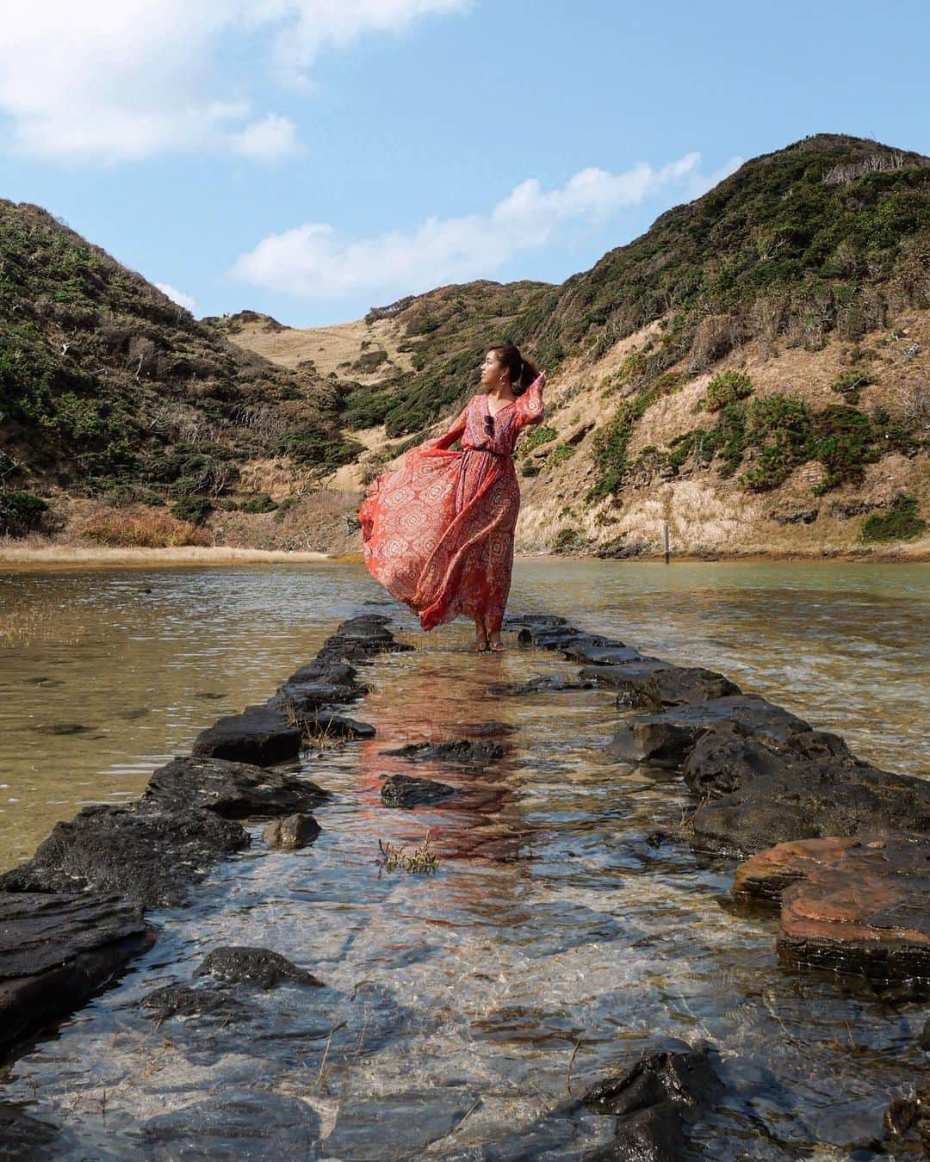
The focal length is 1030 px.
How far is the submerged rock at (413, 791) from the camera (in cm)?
473.4
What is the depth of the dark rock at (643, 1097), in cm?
217.8
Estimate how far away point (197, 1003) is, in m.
2.631
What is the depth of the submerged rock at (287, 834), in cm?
407.8
